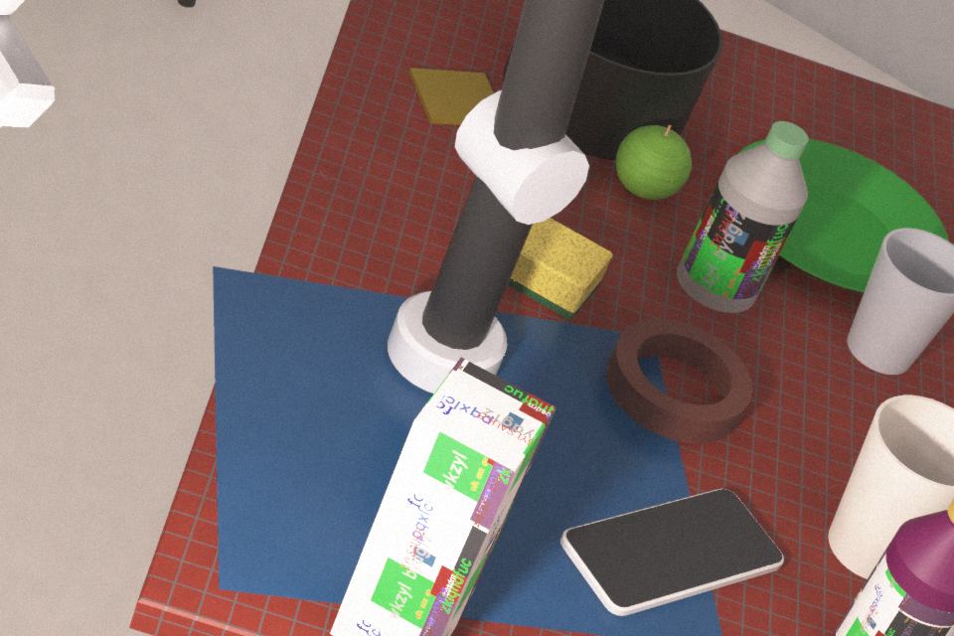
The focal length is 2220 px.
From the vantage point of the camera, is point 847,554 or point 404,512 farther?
point 847,554

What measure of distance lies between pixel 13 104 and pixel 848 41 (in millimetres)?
3055

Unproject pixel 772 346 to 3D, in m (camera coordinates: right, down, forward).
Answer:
(0.235, 0.022, 1.760)

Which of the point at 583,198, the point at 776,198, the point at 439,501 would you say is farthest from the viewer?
the point at 583,198

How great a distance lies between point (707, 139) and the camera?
1951 mm

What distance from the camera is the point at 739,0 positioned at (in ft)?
13.044

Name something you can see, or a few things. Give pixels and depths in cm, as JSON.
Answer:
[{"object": "bottle", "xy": [746, 223], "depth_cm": 171.6}, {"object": "phone", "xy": [671, 551], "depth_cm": 153.9}]

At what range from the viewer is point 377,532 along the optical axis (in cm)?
133.8

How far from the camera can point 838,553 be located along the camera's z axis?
62.83 inches

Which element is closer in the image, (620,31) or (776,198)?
(776,198)

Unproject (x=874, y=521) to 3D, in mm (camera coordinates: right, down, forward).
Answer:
(278, 142, 1554)

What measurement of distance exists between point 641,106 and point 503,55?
16.6cm

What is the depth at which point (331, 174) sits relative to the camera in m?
1.754

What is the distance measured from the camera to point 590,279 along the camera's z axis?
169.6 cm

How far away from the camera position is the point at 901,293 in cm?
171.8

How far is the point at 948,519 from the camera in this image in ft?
4.695

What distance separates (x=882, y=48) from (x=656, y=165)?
2.208 m

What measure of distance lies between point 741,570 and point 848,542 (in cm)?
9.0
